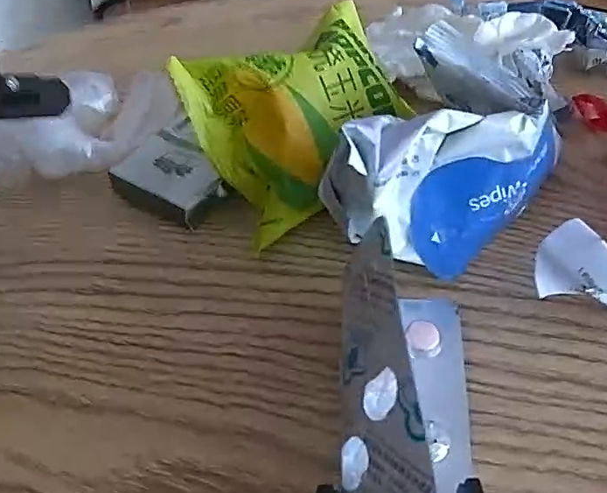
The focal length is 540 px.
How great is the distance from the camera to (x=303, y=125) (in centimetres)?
17.3

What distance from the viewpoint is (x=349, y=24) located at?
196 millimetres

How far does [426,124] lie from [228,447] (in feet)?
0.344

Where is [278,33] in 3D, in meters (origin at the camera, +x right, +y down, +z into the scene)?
(-0.021, -0.143, 0.341)

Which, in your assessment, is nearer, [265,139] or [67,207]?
[265,139]

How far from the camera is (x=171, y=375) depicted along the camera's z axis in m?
0.162

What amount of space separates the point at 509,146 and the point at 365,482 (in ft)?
0.333

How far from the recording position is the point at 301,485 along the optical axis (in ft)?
0.425

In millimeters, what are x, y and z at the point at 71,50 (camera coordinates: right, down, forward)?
(-205, -179, 419)

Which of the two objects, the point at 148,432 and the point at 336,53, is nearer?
the point at 148,432

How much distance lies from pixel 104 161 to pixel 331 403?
0.565 feet

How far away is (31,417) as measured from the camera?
0.527 ft

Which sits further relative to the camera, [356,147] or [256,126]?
[256,126]

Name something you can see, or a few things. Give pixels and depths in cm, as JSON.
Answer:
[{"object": "silver-blue wipes packet", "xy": [459, 184], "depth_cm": 15.1}, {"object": "silver pill blister pack", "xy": [398, 429], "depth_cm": 10.3}, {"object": "yellow-green snack bag", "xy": [284, 123], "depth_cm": 17.3}]

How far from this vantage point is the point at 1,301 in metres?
0.205

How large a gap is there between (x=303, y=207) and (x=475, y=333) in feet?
0.233

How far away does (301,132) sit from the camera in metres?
0.173

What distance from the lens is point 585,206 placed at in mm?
188
